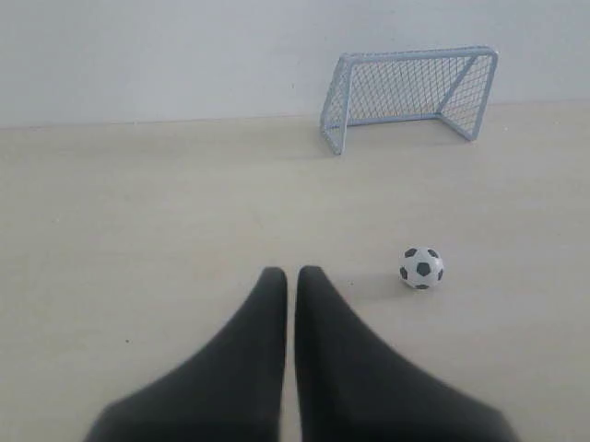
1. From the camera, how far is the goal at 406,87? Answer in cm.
65.8 centimeters.
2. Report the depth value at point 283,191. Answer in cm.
50.4 centimeters.
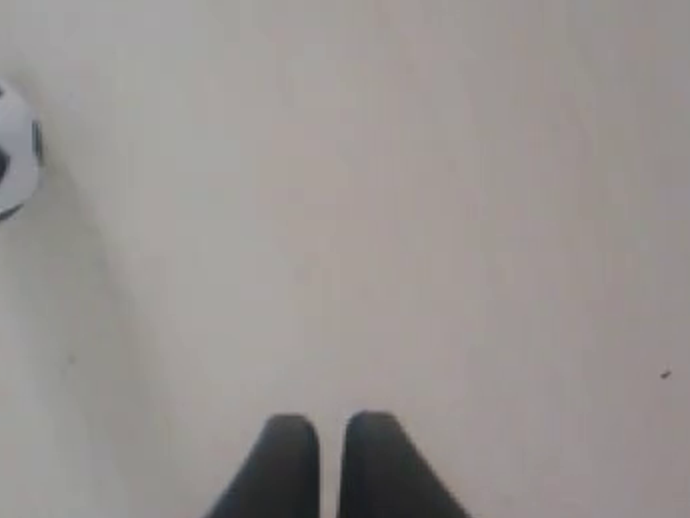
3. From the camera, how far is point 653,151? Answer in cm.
19.0 centimeters.
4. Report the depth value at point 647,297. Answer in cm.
19.8 centimeters.
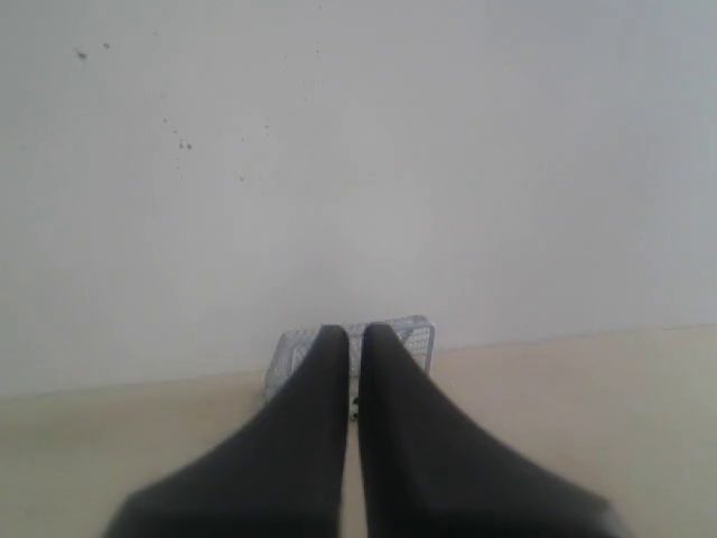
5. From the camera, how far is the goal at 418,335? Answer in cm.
75.1 centimeters.
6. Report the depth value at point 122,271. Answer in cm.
66.2 centimeters.
